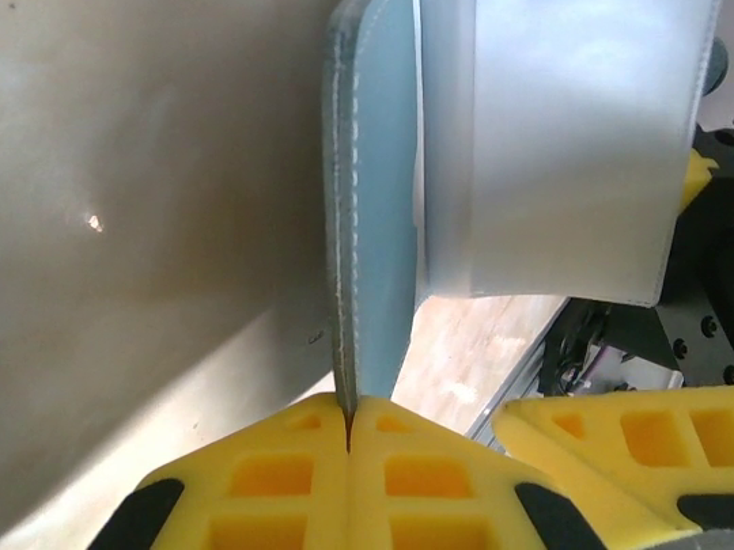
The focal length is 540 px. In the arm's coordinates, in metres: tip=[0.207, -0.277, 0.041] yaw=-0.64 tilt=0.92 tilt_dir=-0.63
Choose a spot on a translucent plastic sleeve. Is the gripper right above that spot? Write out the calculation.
Translucent plastic sleeve: pixel (577, 102)
Going straight down, the gripper lands at: (237, 358)
Error right in the image ≈ 0.067 m
Error up in the image ≈ 0.046 m
Image right, in the arm's axes = (cos(yaw), sin(yaw)) = (cos(-0.64), sin(-0.64)) = (0.802, -0.597)
Image up, in the arm's axes = (-sin(yaw), cos(yaw)) = (0.597, 0.802)
Move = error right · image right + error up · image up = 0.067 · (0.802, -0.597) + 0.046 · (0.597, 0.802) = (0.081, -0.003) m
Target = tip + move = (0.207, -0.277) + (0.081, -0.003) = (0.288, -0.280) m
Distance to move = √(0.081² + (-0.003)²) = 0.081 m
Lined up (within 0.02 m)? 0.081 ≥ 0.02, so no
